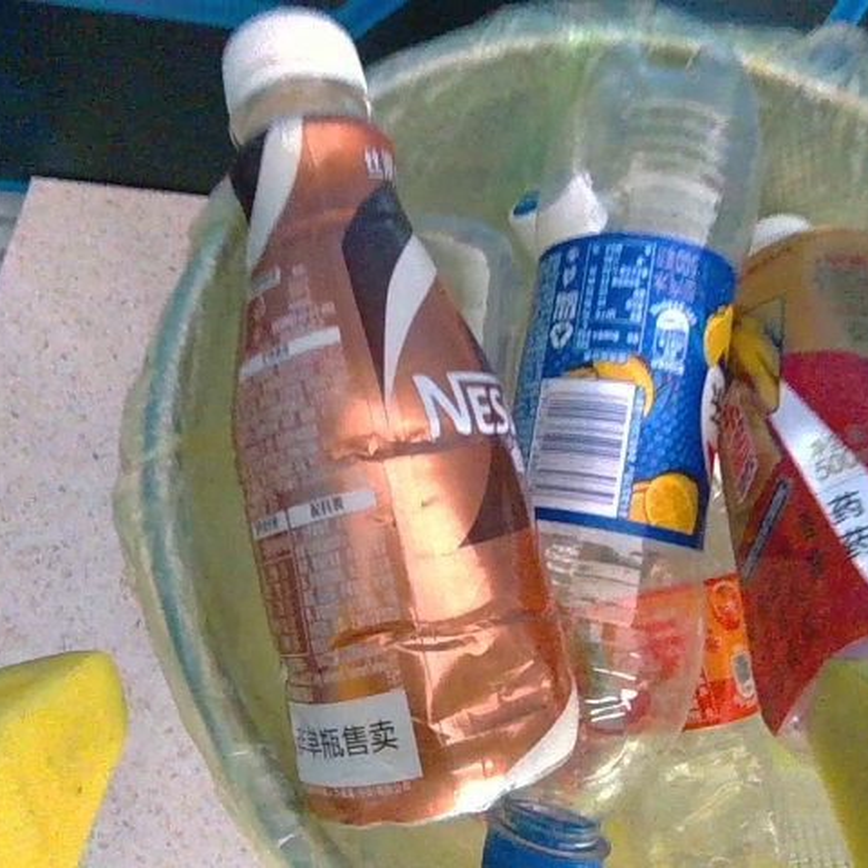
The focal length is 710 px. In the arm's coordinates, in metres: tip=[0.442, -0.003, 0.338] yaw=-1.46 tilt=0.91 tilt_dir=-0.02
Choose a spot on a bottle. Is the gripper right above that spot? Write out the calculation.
Bottle: pixel (431, 695)
Spot straight below the gripper: (441, 701)
Error right in the image ≈ -0.002 m
Error up in the image ≈ 0.001 m
Image right, in the arm's axes = (cos(yaw), sin(yaw)) = (cos(-1.46), sin(-1.46)) = (0.111, -0.994)
Image up, in the arm's axes = (-sin(yaw), cos(yaw)) = (0.994, 0.111)
Move = error right × image right + error up × image up = -0.002 × (0.111, -0.994) + 0.001 × (0.994, 0.111) = (0.001, 0.002) m
Goal = tip + move = (0.442, -0.003) + (0.001, 0.002) = (0.443, -0.001) m
Length of the move = √(0.001² + 0.002²) = 0.002 m
Lined up (within 0.02 m)? 0.002 < 0.02, so yes
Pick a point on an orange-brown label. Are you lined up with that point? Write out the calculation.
Orange-brown label: pixel (726, 695)
Spot straight below the gripper: (441, 701)
Error right in the image ≈ 0.094 m
Error up in the image ≈ 0.008 m
Image right, in the arm's axes = (cos(yaw), sin(yaw)) = (cos(-1.46), sin(-1.46)) = (0.111, -0.994)
Image up, in the arm's axes = (-sin(yaw), cos(yaw)) = (0.994, 0.111)
Move = error right × image right + error up × image up = 0.094 × (0.111, -0.994) + 0.008 × (0.994, 0.111) = (0.018, -0.093) m
Goal = tip + move = (0.442, -0.003) + (0.018, -0.093) = (0.460, -0.096) m
Length of the move = √(0.018² + (-0.093)²) = 0.095 m
Lined up (within 0.02 m)? 0.095 ≥ 0.02, so no
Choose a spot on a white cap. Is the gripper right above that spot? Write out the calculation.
White cap: pixel (283, 44)
Spot straight below the gripper: (441, 701)
Error right in the image ≈ -0.039 m
Error up in the image ≈ 0.131 m
Image right, in the arm's axes = (cos(yaw), sin(yaw)) = (cos(-1.46), sin(-1.46)) = (0.111, -0.994)
Image up, in the arm's axes = (-sin(yaw), cos(yaw)) = (0.994, 0.111)
Move = error right × image right + error up × image up = -0.039 × (0.111, -0.994) + 0.131 × (0.994, 0.111) = (0.126, 0.053) m
Goal = tip + move = (0.442, -0.003) + (0.126, 0.053) = (0.568, 0.050) m
Length of the move = √(0.126² + 0.053²) = 0.137 m
Lined up (within 0.02 m)? 0.137 ≥ 0.02, so no
